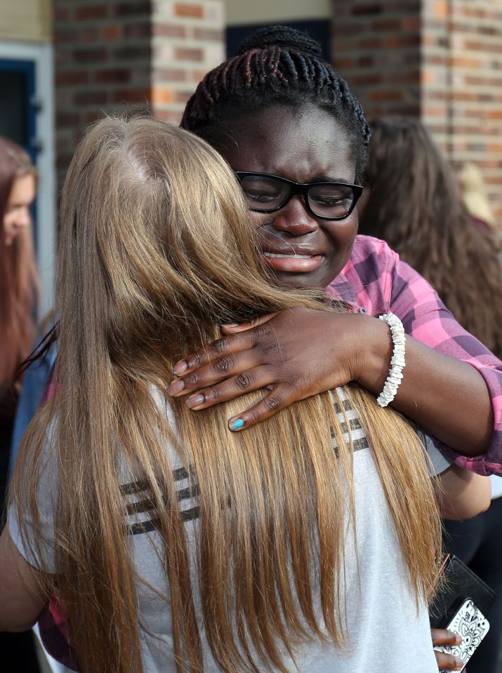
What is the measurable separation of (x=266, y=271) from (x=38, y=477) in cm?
48

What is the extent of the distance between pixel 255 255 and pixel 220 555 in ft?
1.51

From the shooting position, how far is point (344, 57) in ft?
17.4

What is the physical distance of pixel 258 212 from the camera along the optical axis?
1547 mm

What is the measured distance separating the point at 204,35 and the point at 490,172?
234 centimetres

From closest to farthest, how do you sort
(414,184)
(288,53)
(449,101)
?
1. (288,53)
2. (414,184)
3. (449,101)

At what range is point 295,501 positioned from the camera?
1.26m

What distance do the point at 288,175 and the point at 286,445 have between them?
0.51 metres

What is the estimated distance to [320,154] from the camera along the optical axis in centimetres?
154

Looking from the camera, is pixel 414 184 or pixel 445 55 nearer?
pixel 414 184

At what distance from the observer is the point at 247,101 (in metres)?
1.61

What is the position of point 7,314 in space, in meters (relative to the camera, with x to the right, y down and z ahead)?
(-0.87, -0.08, 3.11)

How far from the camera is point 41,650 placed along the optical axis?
2.31 meters

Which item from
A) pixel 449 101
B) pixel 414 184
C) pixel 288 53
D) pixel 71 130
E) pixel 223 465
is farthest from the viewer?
pixel 449 101

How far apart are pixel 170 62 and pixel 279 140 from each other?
2.61 meters

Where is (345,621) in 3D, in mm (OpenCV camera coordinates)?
(142, 431, 1319)

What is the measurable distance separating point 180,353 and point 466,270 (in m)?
1.82

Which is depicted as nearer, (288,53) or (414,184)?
(288,53)

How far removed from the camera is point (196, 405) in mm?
1277

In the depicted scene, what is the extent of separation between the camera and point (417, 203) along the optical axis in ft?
10.0

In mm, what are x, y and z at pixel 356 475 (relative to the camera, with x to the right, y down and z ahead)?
(155, 205, 1288)

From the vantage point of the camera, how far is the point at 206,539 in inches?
49.1

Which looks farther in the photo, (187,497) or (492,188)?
(492,188)
